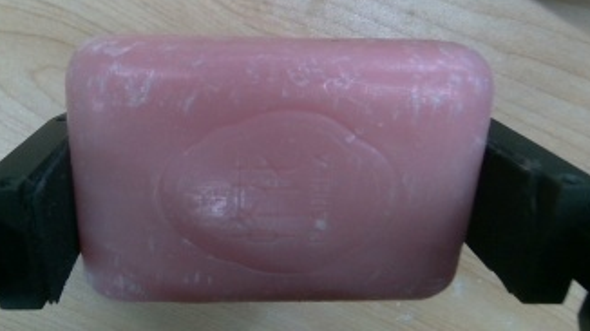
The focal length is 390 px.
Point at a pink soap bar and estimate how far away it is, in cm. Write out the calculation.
Position in the image: (277, 154)
Edge pixels: (73, 167), (477, 173)
Span in pixels = √((477 - 73)² + (173 - 167)²) = 404 px
True span ≈ 7.5 cm
Depth = focal length × true span / span in pixels = 390 × 7.5 / 404 = 7.2 cm
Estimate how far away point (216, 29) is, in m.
0.122
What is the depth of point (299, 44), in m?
0.068
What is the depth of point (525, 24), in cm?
12.5
